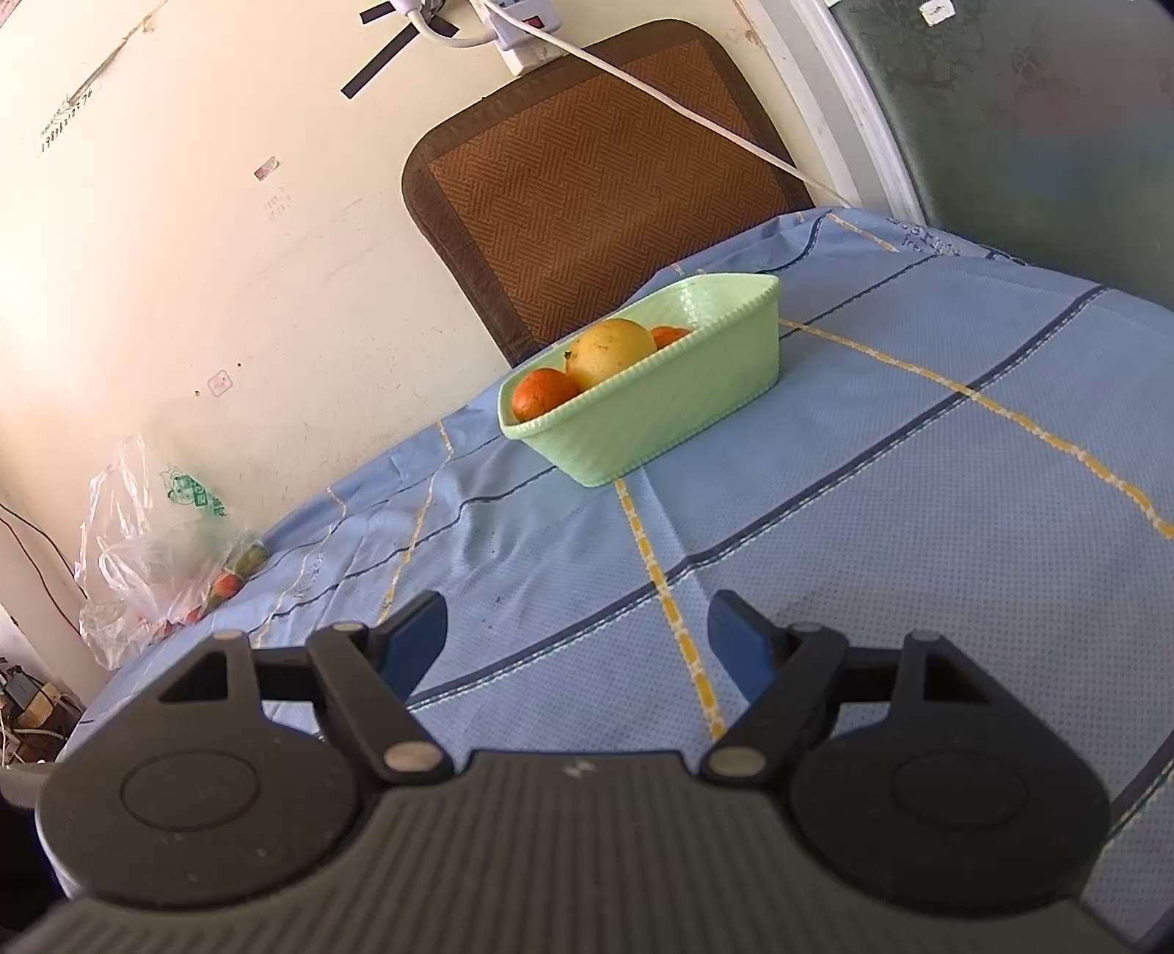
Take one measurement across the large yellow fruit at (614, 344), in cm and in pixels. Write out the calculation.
Actual size ≈ 5.5 cm
Endpoints: (566, 370), (644, 328)
Apparent size = √((644 - 566)² + (370 - 328)²) = 89 px
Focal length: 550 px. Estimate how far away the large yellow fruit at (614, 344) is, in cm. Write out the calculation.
Depth = focal length · actual size / apparent size = 550 · 5.5 / 89 = 34.0 cm
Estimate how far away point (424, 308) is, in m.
0.562
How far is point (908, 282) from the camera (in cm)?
31.2
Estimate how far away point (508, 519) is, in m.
0.324
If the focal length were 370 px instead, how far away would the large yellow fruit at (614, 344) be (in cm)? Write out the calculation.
Depth = focal length · actual size / apparent size = 370 · 5.5 / 89 = 22.9 cm
